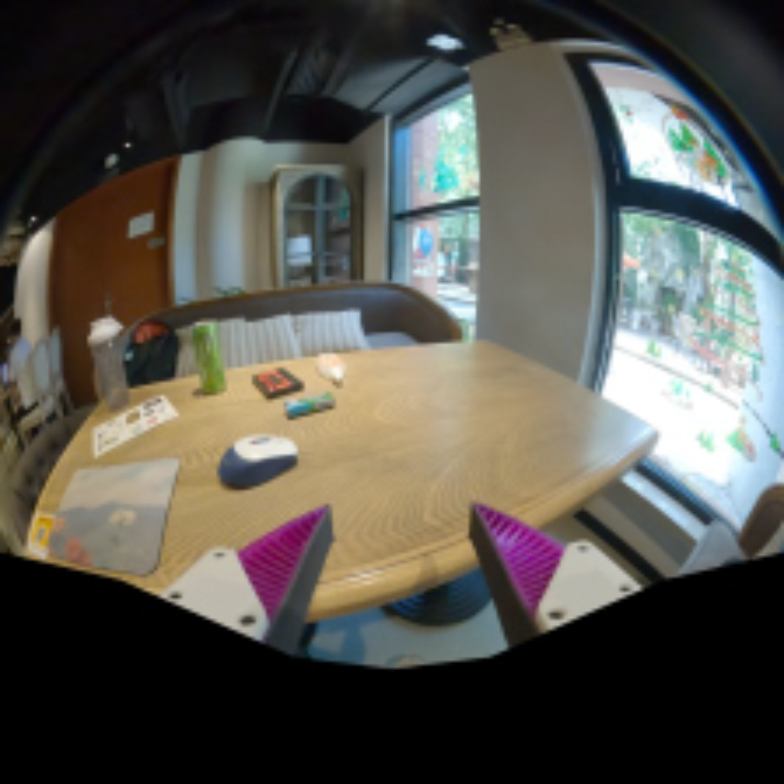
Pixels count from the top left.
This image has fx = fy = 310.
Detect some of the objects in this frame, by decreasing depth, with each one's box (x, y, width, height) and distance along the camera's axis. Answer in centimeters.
brown leather sofa: [140, 284, 322, 59]; 171.4 cm
striped cushion: [294, 308, 77, 49]; 145.2 cm
striped cushion: [248, 315, 56, 49]; 134.0 cm
striped cushion: [217, 318, 35, 50]; 132.6 cm
striped cushion: [175, 326, 25, 52]; 123.7 cm
black backpack: [126, 322, 52, 66]; 116.9 cm
white and orange small object: [315, 354, 31, 31]; 66.2 cm
black and red box: [252, 368, 52, 31]; 59.1 cm
green can: [192, 322, 36, 74]; 52.3 cm
white and blue computer mouse: [217, 434, 81, 56]; 34.2 cm

